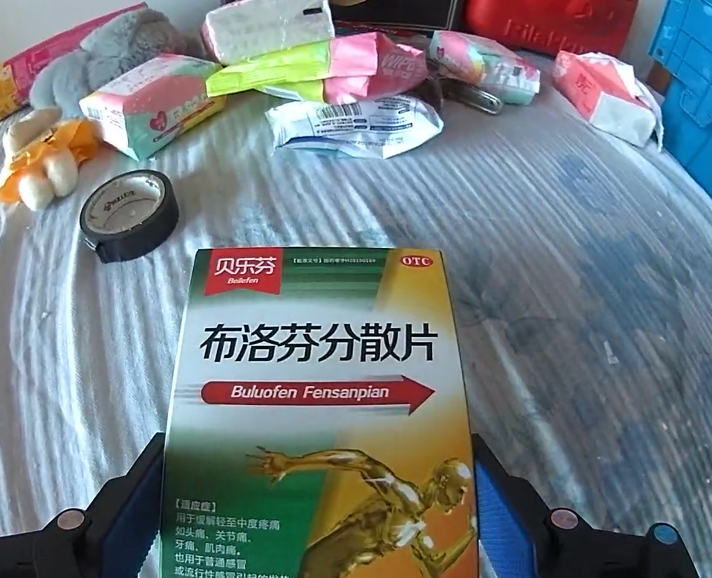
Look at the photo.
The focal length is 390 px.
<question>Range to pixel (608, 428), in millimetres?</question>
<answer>158 millimetres from the camera.</answer>
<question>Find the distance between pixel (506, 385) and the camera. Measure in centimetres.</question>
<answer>Looks like 16.5 centimetres.</answer>
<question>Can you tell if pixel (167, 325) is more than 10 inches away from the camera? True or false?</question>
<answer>false</answer>
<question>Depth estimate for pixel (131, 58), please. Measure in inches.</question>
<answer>Roughly 9.7 inches from the viewpoint.</answer>
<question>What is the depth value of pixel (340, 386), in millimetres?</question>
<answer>Depth: 105 millimetres.</answer>
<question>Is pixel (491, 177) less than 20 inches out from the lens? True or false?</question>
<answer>true</answer>
